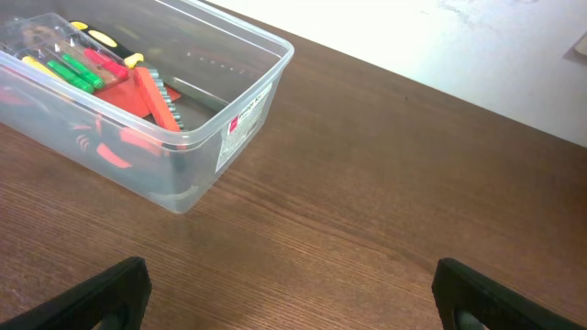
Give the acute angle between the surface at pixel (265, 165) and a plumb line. ~90°.
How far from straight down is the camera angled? ~47°.
